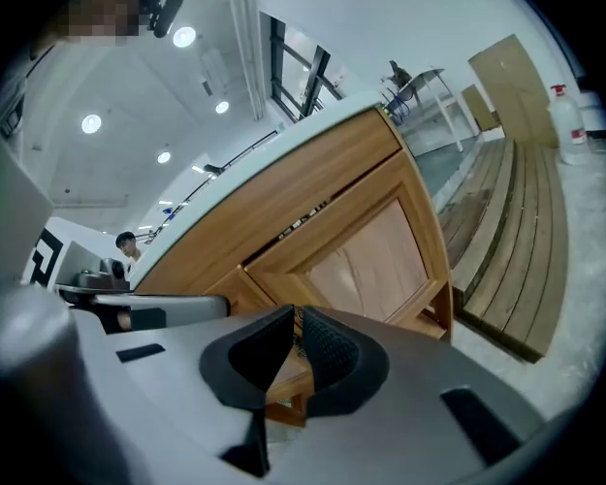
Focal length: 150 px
the wooden cabinet at (309,201) distance from viewpoint = 164 millimetres
distance from camera to point (217,117) = 4124 millimetres
far object point (249,132) vs point (404,204) = point (249,132)
